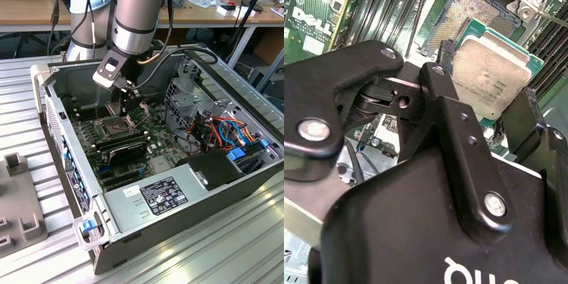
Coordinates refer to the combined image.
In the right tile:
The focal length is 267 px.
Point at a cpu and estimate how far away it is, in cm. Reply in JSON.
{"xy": [491, 76], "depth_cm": 14.8}
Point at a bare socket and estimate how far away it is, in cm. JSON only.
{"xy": [474, 13], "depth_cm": 18.4}
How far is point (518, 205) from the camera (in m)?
0.079
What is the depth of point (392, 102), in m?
0.108
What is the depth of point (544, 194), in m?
0.092
